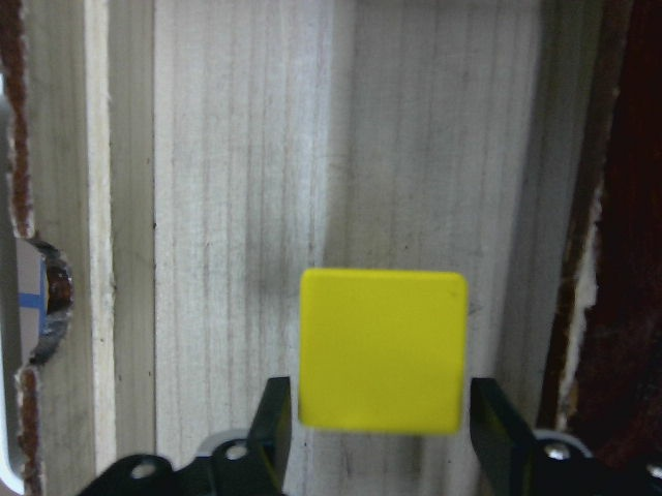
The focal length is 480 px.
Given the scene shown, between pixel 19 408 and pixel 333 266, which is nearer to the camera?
pixel 19 408

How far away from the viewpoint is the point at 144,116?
0.199 meters

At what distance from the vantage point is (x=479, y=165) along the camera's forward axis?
0.213 meters

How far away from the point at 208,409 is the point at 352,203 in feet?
0.387

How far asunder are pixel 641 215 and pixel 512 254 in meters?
0.092

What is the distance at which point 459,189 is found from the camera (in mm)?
214

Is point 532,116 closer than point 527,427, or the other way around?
point 527,427

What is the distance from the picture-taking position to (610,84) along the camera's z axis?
4.95 inches

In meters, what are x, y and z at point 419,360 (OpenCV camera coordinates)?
(0.024, 0.034, 0.145)

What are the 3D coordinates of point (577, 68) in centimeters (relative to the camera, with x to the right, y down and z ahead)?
(10.2, -7.7, 20.7)

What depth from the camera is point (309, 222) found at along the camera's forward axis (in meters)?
0.216

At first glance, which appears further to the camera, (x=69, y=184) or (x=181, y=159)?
(x=181, y=159)

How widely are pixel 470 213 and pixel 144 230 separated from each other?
142mm

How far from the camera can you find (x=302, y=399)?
14.5 centimetres

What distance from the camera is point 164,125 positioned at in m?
0.207

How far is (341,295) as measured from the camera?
14.5 cm

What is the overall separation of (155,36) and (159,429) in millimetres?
176

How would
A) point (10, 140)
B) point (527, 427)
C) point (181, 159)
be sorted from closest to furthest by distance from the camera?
point (527, 427) < point (10, 140) < point (181, 159)

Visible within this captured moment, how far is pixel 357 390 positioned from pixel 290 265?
86 millimetres

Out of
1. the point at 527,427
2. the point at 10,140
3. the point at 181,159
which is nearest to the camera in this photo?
the point at 527,427

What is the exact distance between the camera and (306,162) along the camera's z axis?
0.696 ft

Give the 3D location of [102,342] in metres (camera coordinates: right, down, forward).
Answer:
(-0.091, 0.037, 0.186)
